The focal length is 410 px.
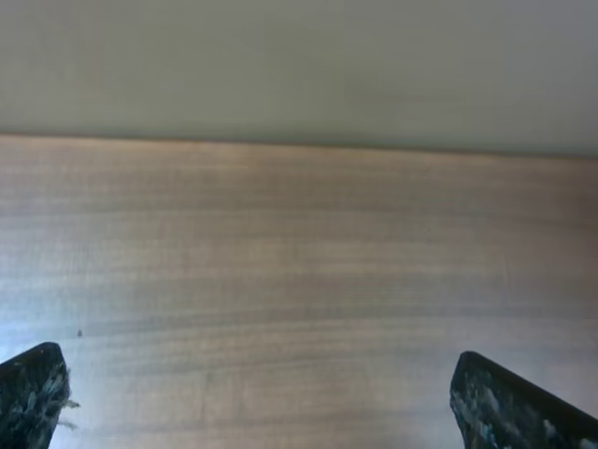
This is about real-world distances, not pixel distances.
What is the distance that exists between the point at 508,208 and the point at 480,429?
0.55 meters

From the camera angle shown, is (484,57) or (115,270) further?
(484,57)

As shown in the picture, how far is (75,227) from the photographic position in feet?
1.43

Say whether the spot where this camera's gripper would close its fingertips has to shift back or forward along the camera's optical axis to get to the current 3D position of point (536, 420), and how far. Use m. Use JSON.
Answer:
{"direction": "back", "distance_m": 0.023}

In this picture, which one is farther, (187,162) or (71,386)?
(187,162)

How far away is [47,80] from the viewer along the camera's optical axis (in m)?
0.41

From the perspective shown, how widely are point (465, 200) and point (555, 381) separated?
23.6cm

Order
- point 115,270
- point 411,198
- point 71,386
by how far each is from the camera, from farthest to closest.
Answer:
point 411,198 → point 115,270 → point 71,386

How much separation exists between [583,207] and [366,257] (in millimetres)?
343

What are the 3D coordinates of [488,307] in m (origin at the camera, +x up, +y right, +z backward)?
(-0.099, 0.225, -0.500)

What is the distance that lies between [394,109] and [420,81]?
0.05m

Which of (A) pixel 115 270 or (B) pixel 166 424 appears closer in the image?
(B) pixel 166 424

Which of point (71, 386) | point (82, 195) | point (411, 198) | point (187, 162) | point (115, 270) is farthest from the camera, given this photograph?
point (411, 198)

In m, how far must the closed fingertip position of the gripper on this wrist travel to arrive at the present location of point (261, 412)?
0.34

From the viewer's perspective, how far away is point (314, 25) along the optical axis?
0.39 m

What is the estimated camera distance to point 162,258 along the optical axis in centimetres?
44.1

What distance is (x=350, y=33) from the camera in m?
0.41

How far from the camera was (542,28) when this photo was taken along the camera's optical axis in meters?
0.43

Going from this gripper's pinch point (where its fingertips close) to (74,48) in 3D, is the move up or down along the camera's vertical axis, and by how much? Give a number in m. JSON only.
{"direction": "up", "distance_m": 0.209}

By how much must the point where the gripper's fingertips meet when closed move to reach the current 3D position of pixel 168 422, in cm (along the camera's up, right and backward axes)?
(-15.5, -11.5, -27.9)

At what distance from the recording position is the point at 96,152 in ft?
1.57

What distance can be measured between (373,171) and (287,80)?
6.88 inches

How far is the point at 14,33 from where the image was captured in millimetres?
358

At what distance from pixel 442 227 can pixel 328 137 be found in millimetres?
190

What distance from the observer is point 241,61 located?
1.386 feet

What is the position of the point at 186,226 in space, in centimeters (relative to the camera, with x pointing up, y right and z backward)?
(-0.2, -13.2, -46.3)

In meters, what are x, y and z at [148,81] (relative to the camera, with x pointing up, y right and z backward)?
(0.156, -0.165, -0.429)
